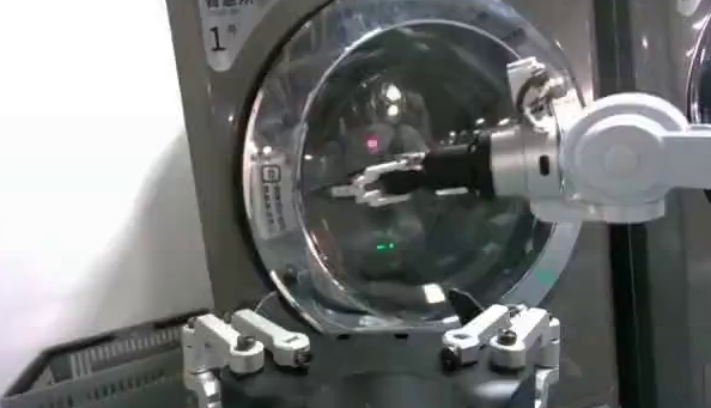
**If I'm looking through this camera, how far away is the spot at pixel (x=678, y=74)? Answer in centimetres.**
That's 71.7 centimetres.

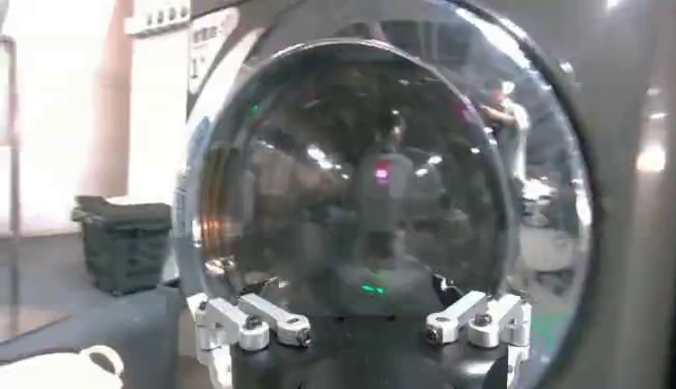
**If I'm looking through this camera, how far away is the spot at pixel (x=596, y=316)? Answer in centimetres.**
That's 28.5 centimetres.

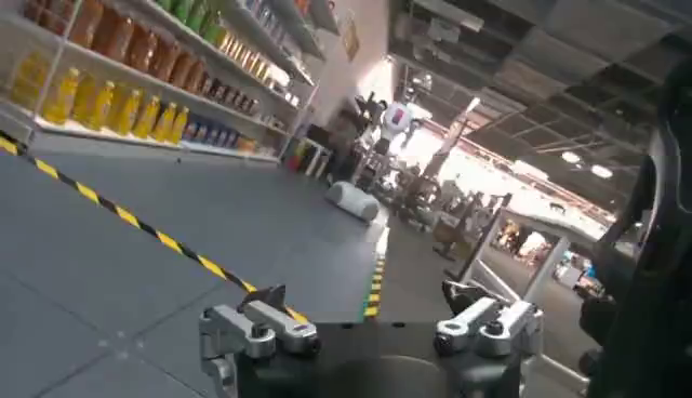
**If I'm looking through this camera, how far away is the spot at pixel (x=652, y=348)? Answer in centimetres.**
That's 58.4 centimetres.

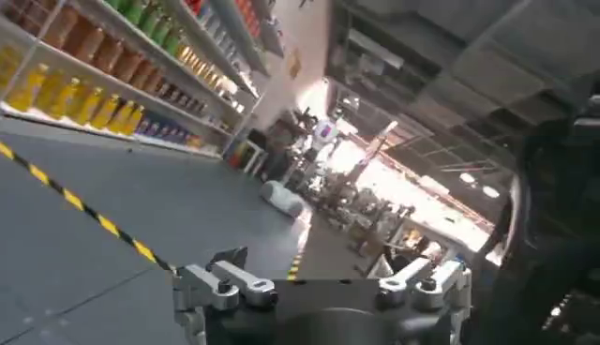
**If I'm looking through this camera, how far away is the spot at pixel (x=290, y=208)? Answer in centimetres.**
That's 421.9 centimetres.

